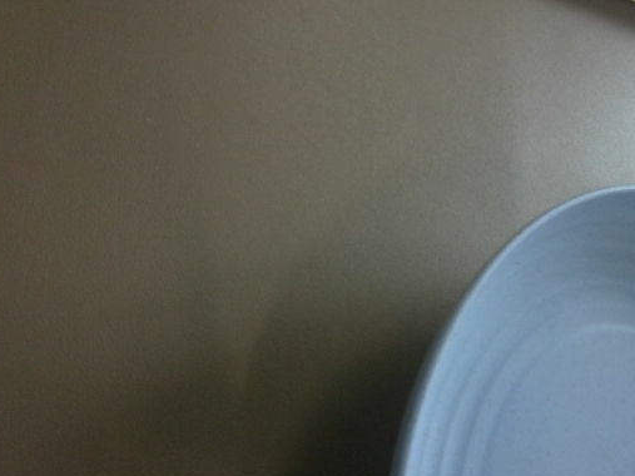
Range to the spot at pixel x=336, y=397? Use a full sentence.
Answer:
From where the picture was taken, the spot at pixel x=336, y=397 is about 18.1 centimetres away.
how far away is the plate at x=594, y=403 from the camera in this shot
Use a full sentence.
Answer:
The distance from the camera to the plate at x=594, y=403 is 19.9 centimetres.
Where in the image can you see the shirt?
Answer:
The camera can't see the shirt from here.
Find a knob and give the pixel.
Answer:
I can't see the knob here.
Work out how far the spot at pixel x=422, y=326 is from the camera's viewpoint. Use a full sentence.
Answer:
From the lens, the spot at pixel x=422, y=326 is about 19.9 centimetres away.
